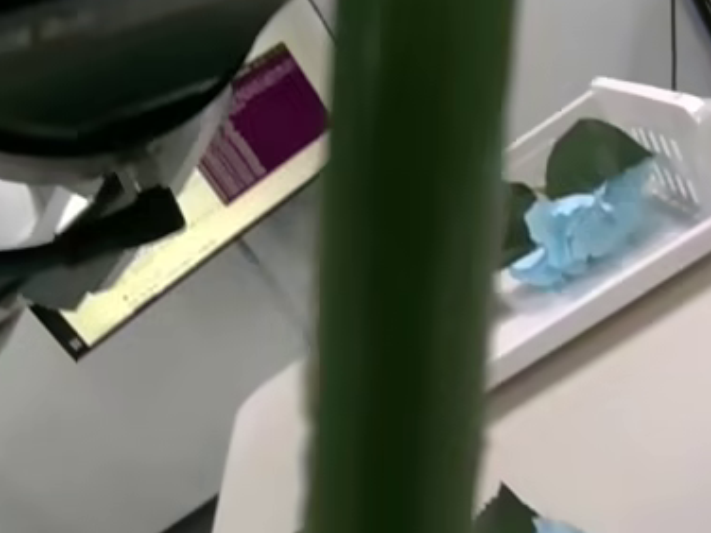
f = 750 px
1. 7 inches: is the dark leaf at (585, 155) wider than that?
no
